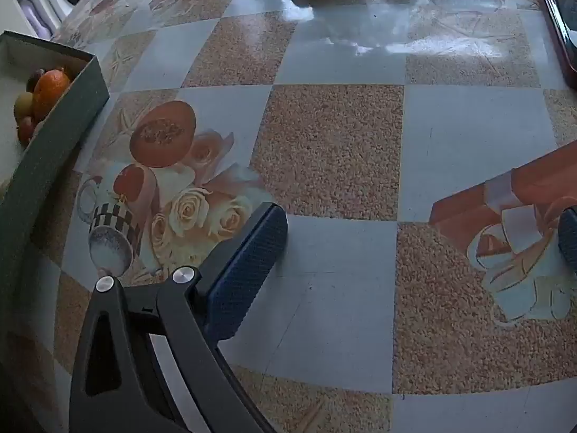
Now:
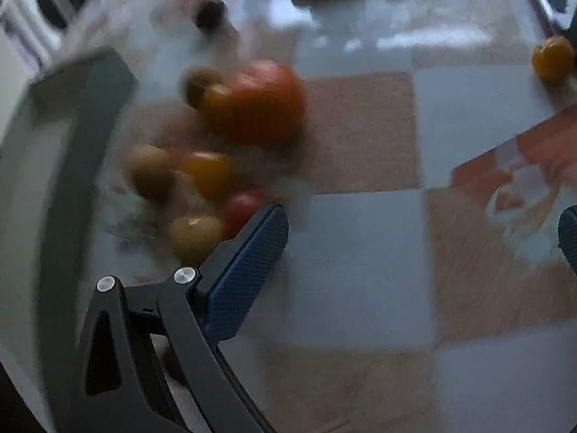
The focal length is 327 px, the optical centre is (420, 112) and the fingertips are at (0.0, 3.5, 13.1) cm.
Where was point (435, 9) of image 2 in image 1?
[440, 19]
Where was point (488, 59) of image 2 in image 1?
[491, 79]
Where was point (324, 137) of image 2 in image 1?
[299, 150]
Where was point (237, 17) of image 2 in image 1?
[237, 9]
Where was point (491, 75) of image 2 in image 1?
[493, 97]
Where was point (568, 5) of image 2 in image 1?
out of view
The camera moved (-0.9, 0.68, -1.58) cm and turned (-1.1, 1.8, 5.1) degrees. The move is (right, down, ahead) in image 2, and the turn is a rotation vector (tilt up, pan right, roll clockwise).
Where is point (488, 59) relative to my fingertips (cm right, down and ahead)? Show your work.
Match in image 1: (491, 79)
Lens distortion: too large to triangulate
Estimated depth ≈ 17.0 cm
Right of the camera = (x − centre x) × depth / focal length = (488 − 420) × 17.0 / 327 = 3.5 cm
Down from the camera = (y − centre y) × depth / focal length = (59 − 112) × 17.0 / 327 = -2.8 cm
From the fingertips = (right, down, depth) − fingertips = (3.5, -2.8, 17.0) − (0.0, 3.5, 13.1) = (3.5, -6.3, 3.9) cm
Between the fingers? no
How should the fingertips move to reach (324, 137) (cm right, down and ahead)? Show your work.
Match in image 1: (299, 150)
Lens distortion: small
Corrected for the turn = (299, 150) rotated by (1.1, -1.8, -5.1) degrees = (291, 155)
Parallax in x = 291 − 324 = -33 px
Pixels from centre = 291 − 420 = -129 px
Depth = (focal length × move right − pixels from centre × move ahead) / parallax = (327 × (-0.9) − (-129) × (-1.58)) / (-33) = (-294.3 − 203.82) / (-33) = -498.12 / (-33) = 15.1 cm
Right of the camera ≈ -4.6 cm
Down from the camera ≈ 1.2 cm
From the fingertips = (right, down, depth) − fingertips = (-4.6, 1.2, 15.1) − (0.0, 3.5, 13.1) = (-4.6, -2.3, 2.0) cm
Between the fingers? no
